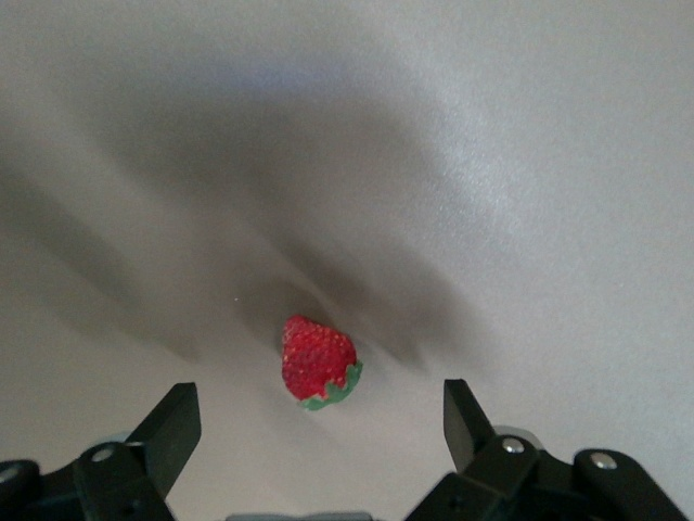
The gap between the jaw tips and the small red strawberry is about 31mm.
